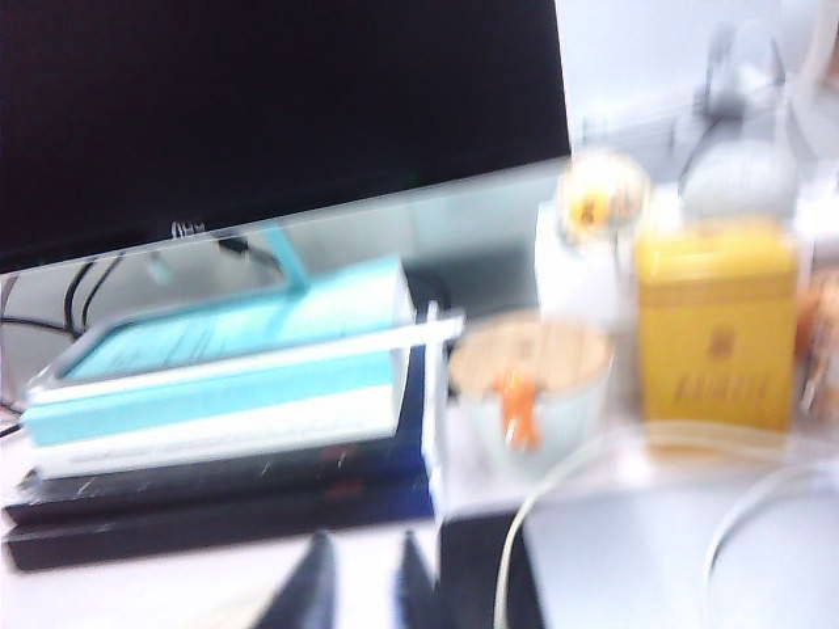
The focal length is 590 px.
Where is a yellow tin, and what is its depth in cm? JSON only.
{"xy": [715, 281], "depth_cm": 33.2}
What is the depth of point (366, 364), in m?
0.387
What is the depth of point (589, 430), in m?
0.368
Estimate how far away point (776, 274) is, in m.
0.325
